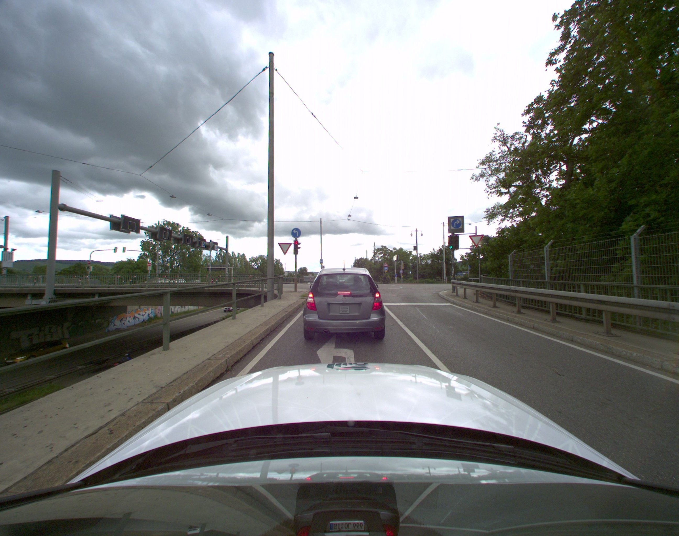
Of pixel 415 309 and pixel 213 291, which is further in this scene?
pixel 213 291

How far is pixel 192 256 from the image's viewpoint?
78.5m

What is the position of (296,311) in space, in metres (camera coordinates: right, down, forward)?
(-1.68, 1.57, 9.03)

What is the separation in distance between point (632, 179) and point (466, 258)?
47.9 m

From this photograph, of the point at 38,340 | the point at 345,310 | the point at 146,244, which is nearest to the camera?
the point at 345,310

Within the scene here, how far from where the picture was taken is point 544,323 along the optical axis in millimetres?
6275

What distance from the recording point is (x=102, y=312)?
35367 millimetres

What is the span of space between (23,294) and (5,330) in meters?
14.8

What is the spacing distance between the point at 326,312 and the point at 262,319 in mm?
2441

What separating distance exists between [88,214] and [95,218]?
2.51 feet

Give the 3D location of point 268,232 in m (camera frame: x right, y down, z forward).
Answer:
(-3.52, -1.58, 11.72)

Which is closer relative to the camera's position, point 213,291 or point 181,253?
point 213,291

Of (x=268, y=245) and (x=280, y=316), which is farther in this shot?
(x=268, y=245)

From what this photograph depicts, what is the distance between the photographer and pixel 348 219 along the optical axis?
121ft

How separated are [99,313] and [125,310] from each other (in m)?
4.41

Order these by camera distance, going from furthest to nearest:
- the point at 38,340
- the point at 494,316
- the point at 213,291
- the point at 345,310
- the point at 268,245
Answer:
the point at 38,340 → the point at 213,291 → the point at 268,245 → the point at 494,316 → the point at 345,310

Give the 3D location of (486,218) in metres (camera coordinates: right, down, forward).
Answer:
(11.12, -3.75, 19.91)

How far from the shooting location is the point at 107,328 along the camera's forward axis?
119 feet

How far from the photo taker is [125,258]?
5980 cm

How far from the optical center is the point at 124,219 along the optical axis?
21.8 meters

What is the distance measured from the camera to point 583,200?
351 inches

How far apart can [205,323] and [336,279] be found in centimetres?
4373

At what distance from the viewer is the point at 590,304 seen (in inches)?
214
